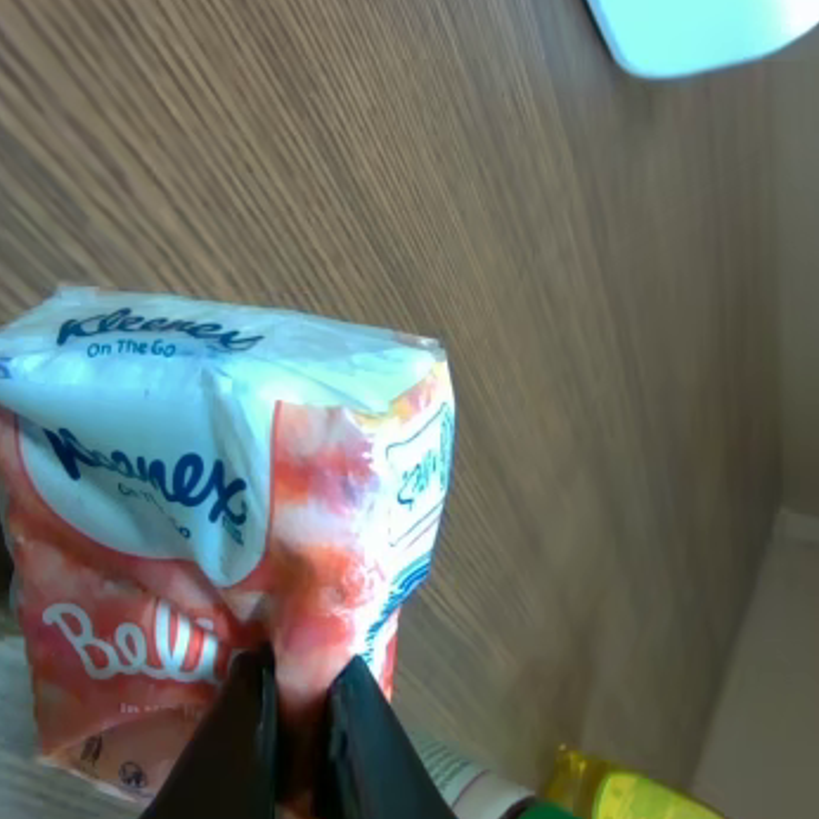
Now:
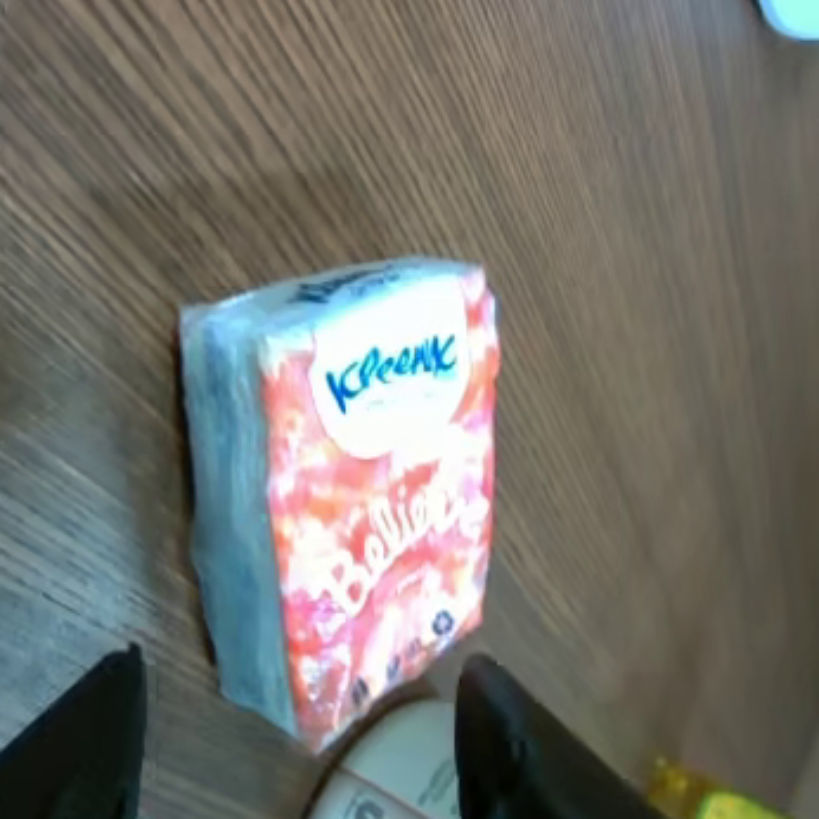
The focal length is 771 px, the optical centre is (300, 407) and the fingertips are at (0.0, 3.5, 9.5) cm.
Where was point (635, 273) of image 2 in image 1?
[507, 288]
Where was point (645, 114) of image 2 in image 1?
[507, 142]
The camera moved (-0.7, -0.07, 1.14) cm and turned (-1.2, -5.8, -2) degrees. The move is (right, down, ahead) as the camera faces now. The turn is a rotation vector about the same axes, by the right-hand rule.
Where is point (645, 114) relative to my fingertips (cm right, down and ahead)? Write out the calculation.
Match in image 1: (507, 142)
Lens distortion: small
With the camera's turn undone = (507, 142) rotated by (1.2, 5.8, 2) degrees = (605, 124)
Disparity in x = 605 - 645 = -40 px
Pixels from centre = 605 - 300 = 305 px
Depth = (focal length · move right - pixels from centre · move ahead) / disparity = (771 · (-0.7) - 305 · 1.14) / (-40) = (-539.7 - 347.7) / (-40) = -887.4 / (-40) = 22.2 cm
Right of the camera = (x - centre x) · depth / focal length = (645 - 300) · 22.2 / 771 = 9.9 cm
Down from the camera = (y - centre y) · depth / focal length = (114 - 407) · 22.2 / 771 = -8.4 cm
From the fingertips = (right, down, depth) - fingertips = (9.9, -8.4, 22.2) - (0.0, 3.5, 9.5) = (9.9, -11.9, 12.7) cm
Would closing now pinch that exact spot? no
